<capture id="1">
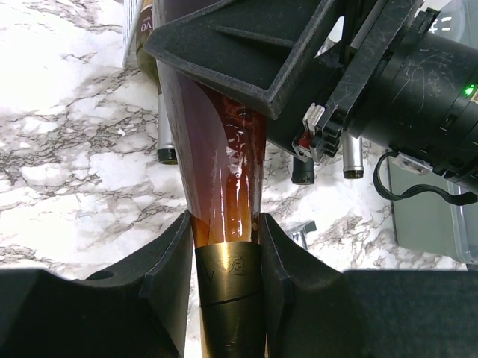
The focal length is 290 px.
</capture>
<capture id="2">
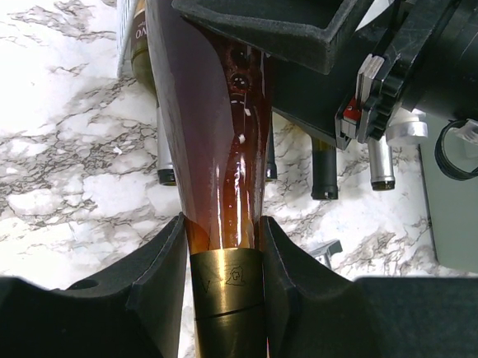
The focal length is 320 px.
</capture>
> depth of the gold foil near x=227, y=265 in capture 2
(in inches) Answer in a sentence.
The gold foil near x=227, y=265 in capture 2 sits about 4.7 inches away.
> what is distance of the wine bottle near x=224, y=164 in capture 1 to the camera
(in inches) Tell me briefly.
Depth: 5.3 inches.
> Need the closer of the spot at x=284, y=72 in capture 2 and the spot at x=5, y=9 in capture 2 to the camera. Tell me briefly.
the spot at x=284, y=72 in capture 2
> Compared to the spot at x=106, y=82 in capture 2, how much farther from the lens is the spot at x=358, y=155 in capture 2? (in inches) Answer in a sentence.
That's about 5.5 inches.
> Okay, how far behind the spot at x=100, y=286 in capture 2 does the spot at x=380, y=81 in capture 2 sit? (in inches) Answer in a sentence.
It's 1.8 inches farther away.
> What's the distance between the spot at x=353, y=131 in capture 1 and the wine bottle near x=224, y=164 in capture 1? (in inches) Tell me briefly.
Somewhere around 2.8 inches.
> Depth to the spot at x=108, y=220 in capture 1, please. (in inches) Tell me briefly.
Estimated at 12.0 inches.
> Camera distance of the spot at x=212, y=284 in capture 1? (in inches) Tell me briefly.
4.9 inches or so.
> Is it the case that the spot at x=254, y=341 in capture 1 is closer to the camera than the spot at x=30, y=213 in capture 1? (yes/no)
Yes.
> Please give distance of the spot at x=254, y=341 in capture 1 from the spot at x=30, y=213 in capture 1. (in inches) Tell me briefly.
Just about 10.1 inches.
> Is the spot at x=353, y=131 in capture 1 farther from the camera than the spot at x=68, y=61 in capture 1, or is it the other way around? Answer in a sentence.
The spot at x=68, y=61 in capture 1 is the farther one.
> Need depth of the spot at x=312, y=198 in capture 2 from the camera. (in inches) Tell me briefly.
Roughly 16.3 inches from the viewpoint.
